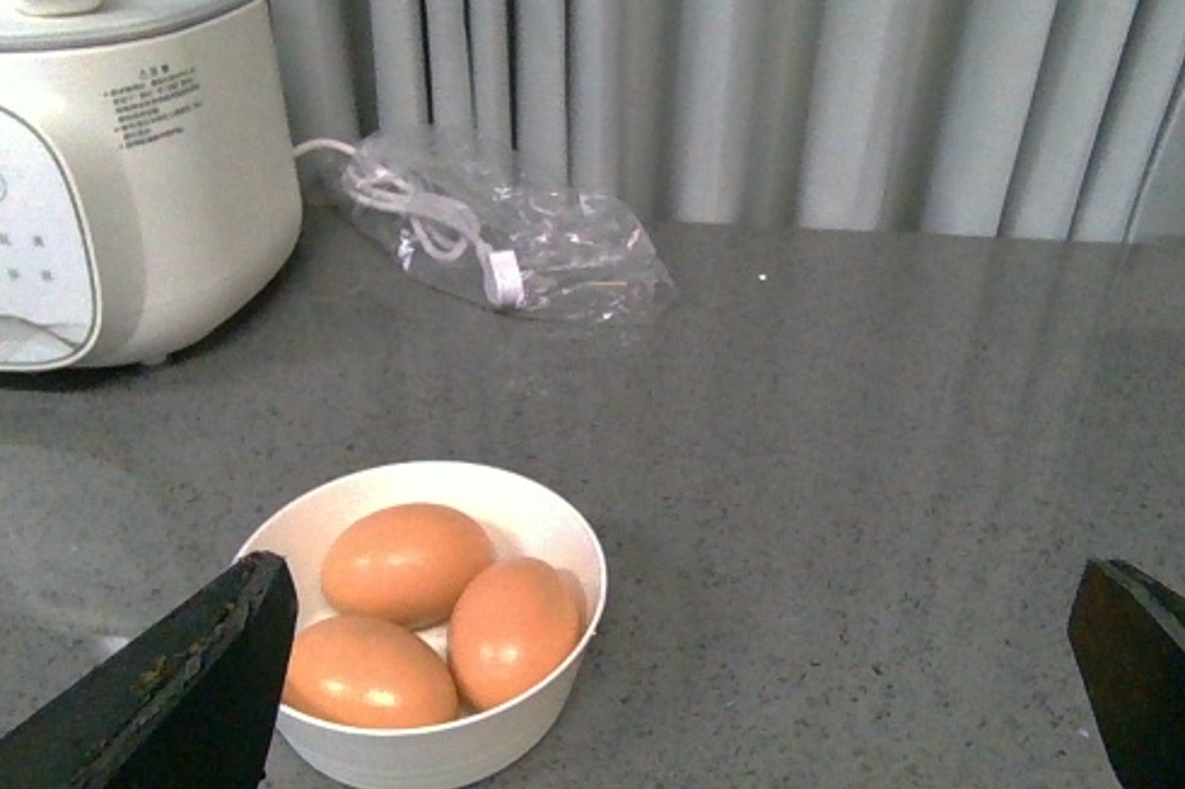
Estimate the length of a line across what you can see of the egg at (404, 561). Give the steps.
Actual span: about 5.0 cm
Opposite edges: (331, 544), (472, 577)
Span in pixels = sqrt((472 - 331)^2 + (577 - 544)^2) = 145 px
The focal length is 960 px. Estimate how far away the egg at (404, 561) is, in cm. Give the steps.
Depth = focal length * actual span / span in pixels = 960 * 5.0 / 145 = 33.1 cm
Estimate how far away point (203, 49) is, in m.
0.446
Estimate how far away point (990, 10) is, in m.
0.627
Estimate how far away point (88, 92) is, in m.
0.399
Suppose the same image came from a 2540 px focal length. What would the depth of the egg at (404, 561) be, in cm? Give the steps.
Depth = focal length * actual span / span in pixels = 2540 * 5.0 / 145 = 87.6 cm
